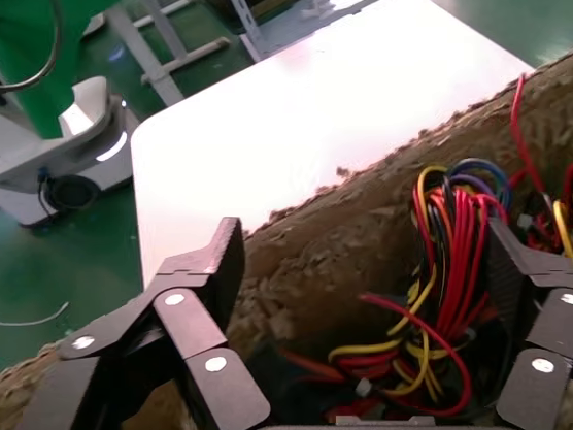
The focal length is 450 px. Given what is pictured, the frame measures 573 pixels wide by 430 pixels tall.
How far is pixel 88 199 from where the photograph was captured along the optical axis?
187.8 centimetres

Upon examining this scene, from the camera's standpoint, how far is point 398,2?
31.89 inches

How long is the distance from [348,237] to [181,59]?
2.380 metres

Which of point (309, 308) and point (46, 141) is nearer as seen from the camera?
point (309, 308)

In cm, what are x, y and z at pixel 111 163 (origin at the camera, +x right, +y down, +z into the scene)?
(-66.5, -19.8, 180.0)

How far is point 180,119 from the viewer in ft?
2.693

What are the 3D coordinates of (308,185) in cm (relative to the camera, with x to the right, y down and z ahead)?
(3.0, -3.9, 59.0)

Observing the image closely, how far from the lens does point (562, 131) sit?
18.3 centimetres

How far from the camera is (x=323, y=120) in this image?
66.7 centimetres

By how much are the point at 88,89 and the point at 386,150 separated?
5.339ft

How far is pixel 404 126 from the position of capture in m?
0.590

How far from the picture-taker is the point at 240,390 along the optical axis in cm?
8.3

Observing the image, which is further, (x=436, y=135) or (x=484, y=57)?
(x=484, y=57)

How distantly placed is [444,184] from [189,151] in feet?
2.043

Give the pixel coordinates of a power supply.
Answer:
(448, 302)

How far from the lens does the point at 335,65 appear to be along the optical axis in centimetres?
75.0

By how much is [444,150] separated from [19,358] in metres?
1.729

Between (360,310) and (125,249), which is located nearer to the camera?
(360,310)
